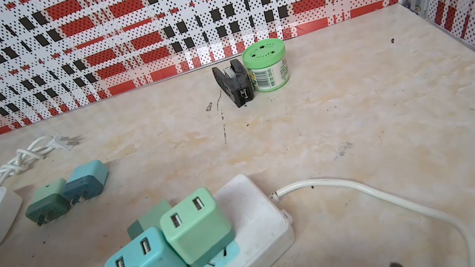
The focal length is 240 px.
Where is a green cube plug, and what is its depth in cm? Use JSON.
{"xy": [195, 225], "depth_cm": 16.7}
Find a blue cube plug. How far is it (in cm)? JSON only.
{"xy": [86, 181], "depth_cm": 32.3}
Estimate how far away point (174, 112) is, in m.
0.43
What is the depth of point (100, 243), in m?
0.28
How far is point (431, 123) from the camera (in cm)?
26.2
